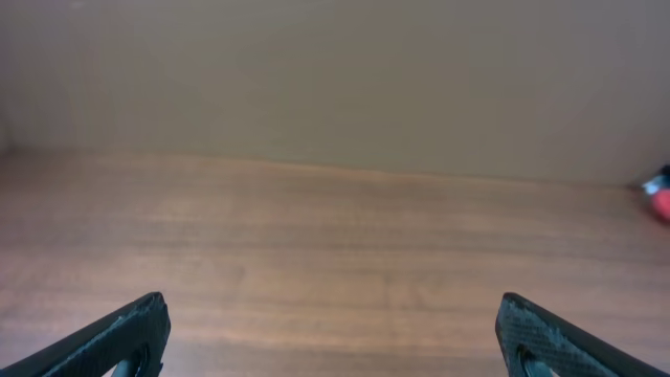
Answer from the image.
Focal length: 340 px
What's the camera depth reading for the plain beige wall located at (335, 74)? (Use "NOT_FOUND" if it's out of view.)

554 millimetres

Find the distance between the spot at pixel (345, 93) and the camera.

571 millimetres

